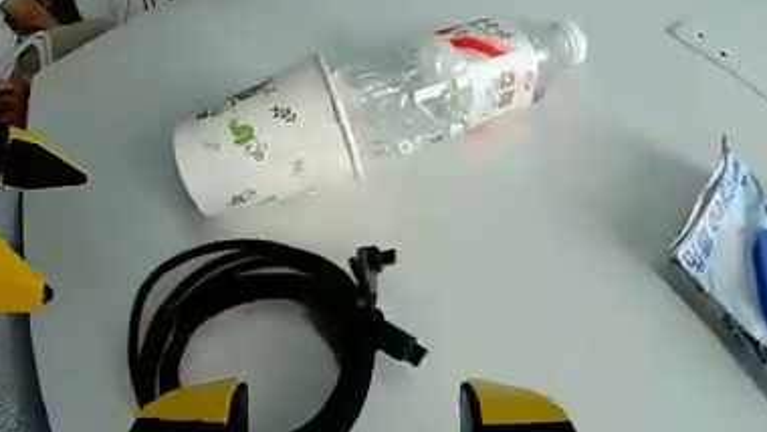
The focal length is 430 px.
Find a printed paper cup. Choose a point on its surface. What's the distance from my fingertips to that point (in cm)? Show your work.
Where the fingertips would meet: at (380, 366), depth ≈ 12.8 cm
Printed paper cup: at (277, 142), depth ≈ 18.8 cm
Ahead = object depth - fingertip depth = 18.8 - 12.8 = 6.0 cm
Right of the fingertips ≈ -4.1 cm
Down from the fingertips ≈ -7.8 cm
Total distance = √(ahead² + right² + down²) = √(6.0² + (-4.1)² + (-7.8)²) = 10.7 cm
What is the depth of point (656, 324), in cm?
15.1
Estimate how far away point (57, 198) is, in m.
0.256
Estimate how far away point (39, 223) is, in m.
0.242
